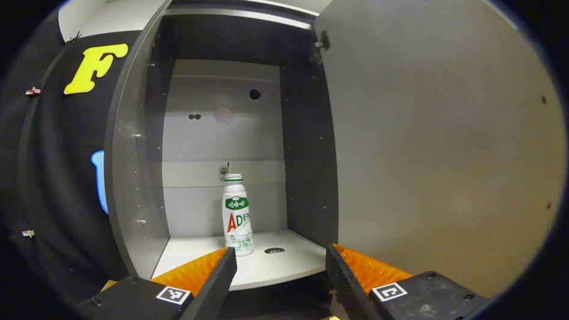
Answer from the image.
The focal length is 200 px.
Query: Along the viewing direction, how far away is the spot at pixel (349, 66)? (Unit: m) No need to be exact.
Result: Close to 0.28 m.
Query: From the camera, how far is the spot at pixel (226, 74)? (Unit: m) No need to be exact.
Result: Approximately 0.54 m.
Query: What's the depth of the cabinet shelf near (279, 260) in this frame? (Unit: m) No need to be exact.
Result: Depth: 0.35 m.
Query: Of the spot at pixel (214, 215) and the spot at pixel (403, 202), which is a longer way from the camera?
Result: That's the spot at pixel (214, 215).
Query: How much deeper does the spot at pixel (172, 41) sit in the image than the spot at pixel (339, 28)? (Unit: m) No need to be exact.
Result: by 0.08 m
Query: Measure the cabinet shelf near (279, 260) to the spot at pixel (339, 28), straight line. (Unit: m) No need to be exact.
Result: I get 0.55 m.
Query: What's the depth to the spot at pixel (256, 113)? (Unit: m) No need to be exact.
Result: The depth is 0.58 m.
